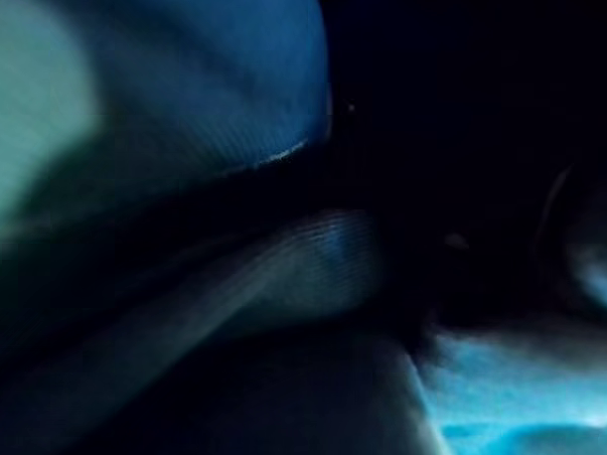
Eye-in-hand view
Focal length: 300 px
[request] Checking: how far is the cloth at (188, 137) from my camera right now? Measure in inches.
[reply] 1.5
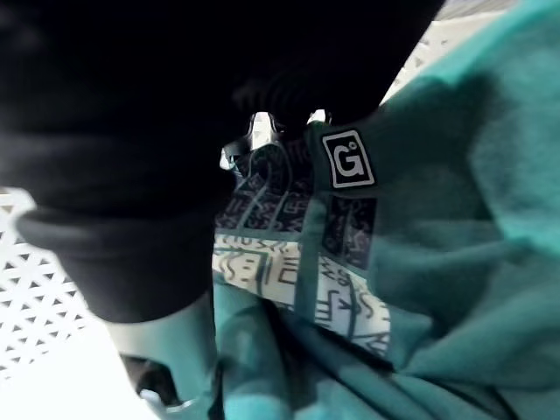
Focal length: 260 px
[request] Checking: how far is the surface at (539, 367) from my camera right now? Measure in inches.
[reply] 3.1
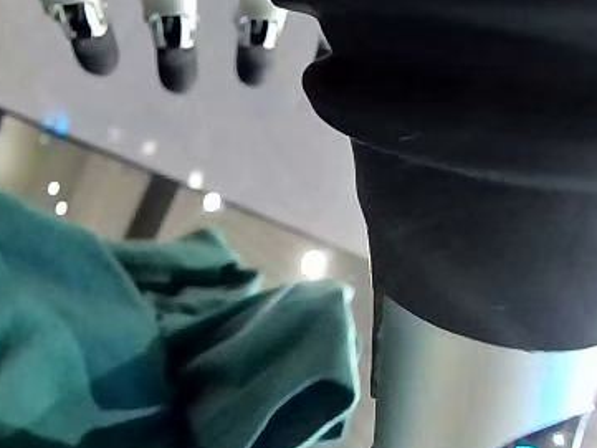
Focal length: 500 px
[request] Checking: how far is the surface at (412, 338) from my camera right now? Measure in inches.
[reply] 2.9
